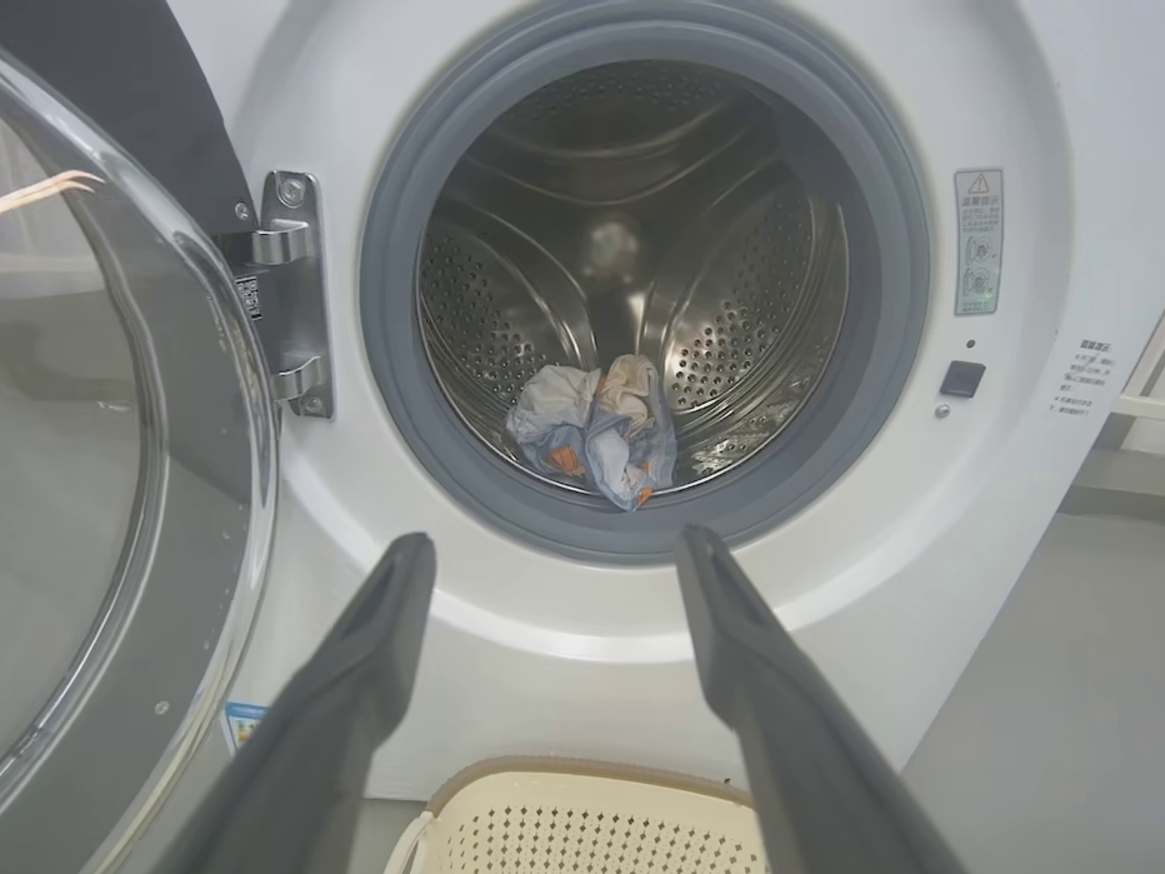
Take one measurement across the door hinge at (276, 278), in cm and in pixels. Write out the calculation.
Real size ≈ 12.0 cm
Edge pixels: (269, 173), (285, 401)
Size in pixels = √((285 − 269)² + (401 − 173)²) = 229 px
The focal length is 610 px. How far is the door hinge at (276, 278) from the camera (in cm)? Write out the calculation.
Depth = focal length × real size / size in pixels = 610 × 12.0 / 229 = 32.0 cm
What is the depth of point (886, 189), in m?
0.32
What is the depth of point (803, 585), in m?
0.44
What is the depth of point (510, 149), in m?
0.58
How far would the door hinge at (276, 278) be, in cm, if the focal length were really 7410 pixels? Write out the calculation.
Depth = focal length × real size / size in pixels = 7410 × 12.0 / 229 = 388.3 cm
